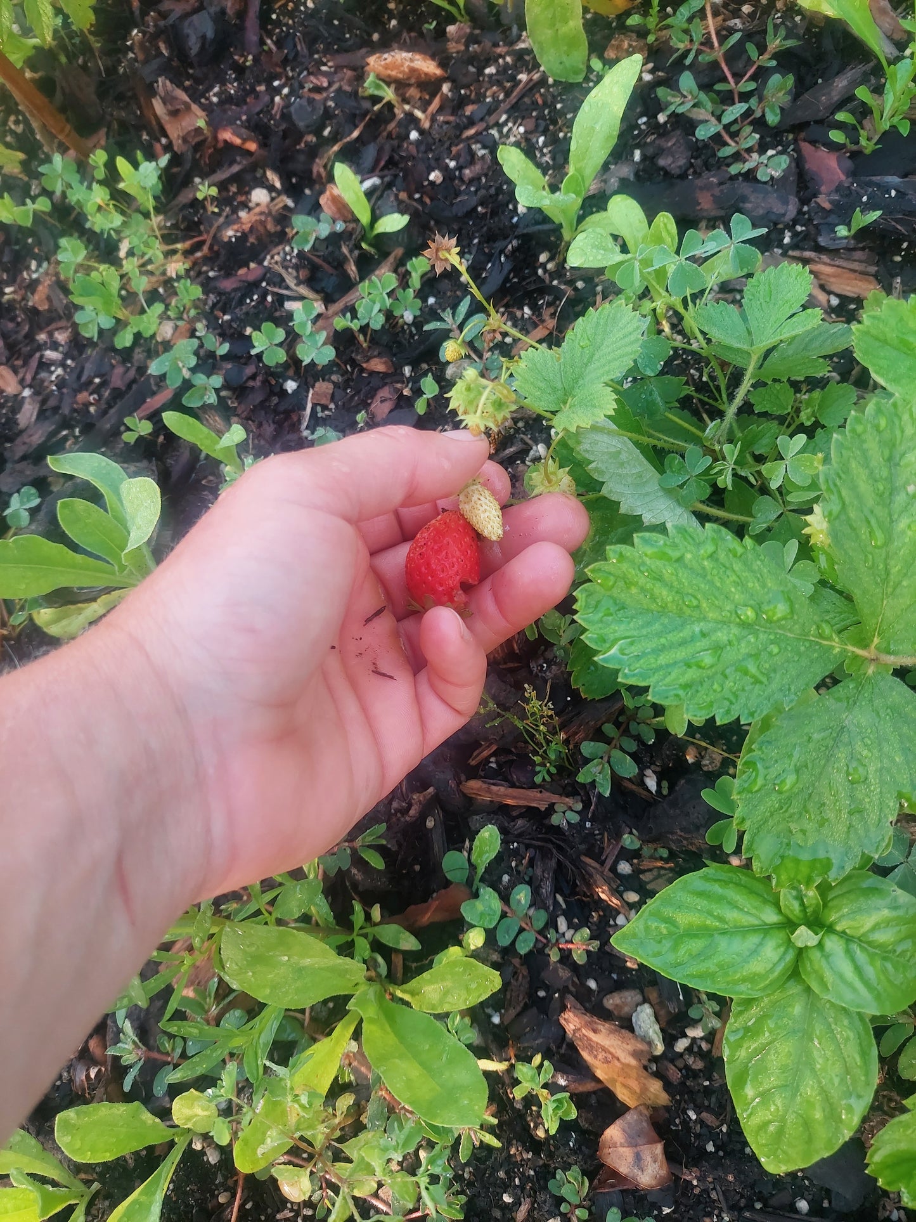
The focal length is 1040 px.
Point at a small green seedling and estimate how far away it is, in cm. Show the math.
Location: (580, 150)
Endpoints: (536, 207), (641, 58)
Size in pixels = √((641 − 536)² + (207 − 58)²) = 182 px
True size ≈ 6.3 cm
Distance = focal length × true size / size in pixels = 1040 × 6.3 / 182 = 36.0 cm
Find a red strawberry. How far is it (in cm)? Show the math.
Location: (442, 562)
Endpoints: (430, 606), (456, 510)
Size in pixels = √((456 − 430)² + (606 − 510)²) = 99 px
True size ≈ 3.1 cm
Distance = focal length × true size / size in pixels = 1040 × 3.1 / 99 = 32.6 cm
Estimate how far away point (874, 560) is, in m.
0.235
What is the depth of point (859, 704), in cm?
23.8
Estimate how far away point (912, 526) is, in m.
0.229
